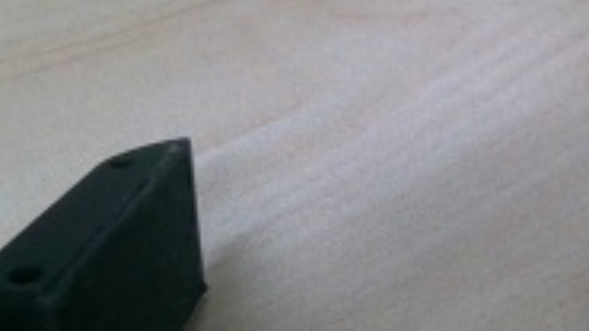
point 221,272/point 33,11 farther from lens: Point 33,11.
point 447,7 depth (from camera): 12 cm.
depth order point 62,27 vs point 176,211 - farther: Point 62,27.
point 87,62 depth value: 13 cm.
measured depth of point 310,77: 12 cm.
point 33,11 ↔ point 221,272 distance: 7 cm.
